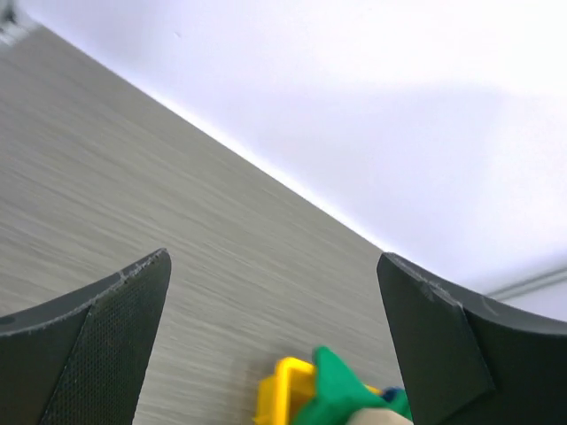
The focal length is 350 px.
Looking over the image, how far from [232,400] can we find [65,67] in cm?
47.5

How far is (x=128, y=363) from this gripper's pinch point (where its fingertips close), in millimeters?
68

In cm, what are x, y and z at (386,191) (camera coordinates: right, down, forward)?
(20.9, -4.7, 71.1)

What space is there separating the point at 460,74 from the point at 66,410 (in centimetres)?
60.5

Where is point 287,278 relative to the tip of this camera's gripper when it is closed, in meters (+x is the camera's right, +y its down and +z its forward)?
(0.008, 0.082, 0.394)

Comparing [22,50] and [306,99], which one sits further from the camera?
[306,99]

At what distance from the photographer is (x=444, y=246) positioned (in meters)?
0.835

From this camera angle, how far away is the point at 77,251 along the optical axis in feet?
1.173

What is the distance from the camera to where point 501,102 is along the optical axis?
552mm

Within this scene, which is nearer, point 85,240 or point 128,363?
point 128,363

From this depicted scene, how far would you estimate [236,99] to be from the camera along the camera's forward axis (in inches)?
22.85

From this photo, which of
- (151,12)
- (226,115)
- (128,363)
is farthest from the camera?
(226,115)

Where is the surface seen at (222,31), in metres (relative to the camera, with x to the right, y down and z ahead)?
(-0.089, -0.266, 0.502)

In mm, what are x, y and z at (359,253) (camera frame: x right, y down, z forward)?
(154, 81, 715)

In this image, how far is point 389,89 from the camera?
0.549m

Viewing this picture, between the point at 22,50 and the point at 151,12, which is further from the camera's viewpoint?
the point at 151,12

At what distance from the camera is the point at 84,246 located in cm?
36.5

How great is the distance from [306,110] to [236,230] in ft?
0.776

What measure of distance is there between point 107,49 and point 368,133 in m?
0.438

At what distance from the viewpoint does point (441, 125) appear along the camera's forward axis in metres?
0.590

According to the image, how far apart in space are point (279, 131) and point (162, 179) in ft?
0.777

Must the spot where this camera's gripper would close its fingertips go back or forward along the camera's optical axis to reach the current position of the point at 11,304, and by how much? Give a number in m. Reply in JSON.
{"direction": "forward", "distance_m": 0.152}

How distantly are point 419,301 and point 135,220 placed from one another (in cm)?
38.3

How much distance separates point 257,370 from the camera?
0.430m

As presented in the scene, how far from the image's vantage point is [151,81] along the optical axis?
1.825 feet

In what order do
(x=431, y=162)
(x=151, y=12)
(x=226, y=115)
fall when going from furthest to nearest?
(x=431, y=162) → (x=226, y=115) → (x=151, y=12)

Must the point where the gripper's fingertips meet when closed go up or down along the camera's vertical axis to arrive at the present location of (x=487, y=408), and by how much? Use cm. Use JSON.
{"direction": "down", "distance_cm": 2.4}
